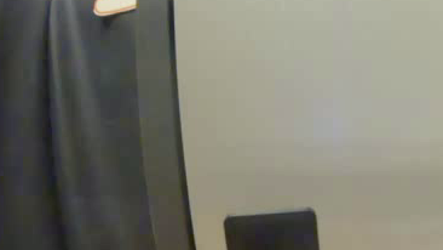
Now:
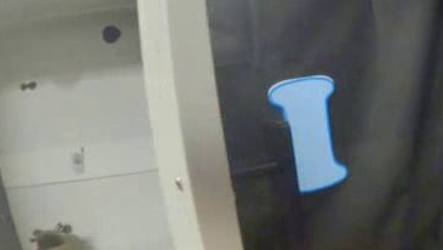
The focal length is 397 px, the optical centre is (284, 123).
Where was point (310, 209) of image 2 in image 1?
out of view
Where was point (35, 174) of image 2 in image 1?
hidden
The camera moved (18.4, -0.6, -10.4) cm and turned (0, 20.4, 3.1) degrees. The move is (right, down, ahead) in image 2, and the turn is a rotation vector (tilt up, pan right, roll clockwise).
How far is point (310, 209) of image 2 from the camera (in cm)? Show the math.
In image 1: out of view, so can't triangulate
Estimated depth ~ 91.7 cm
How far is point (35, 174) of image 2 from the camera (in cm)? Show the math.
In image 1: hidden, so can't triangulate
Estimated depth ~ 61.1 cm
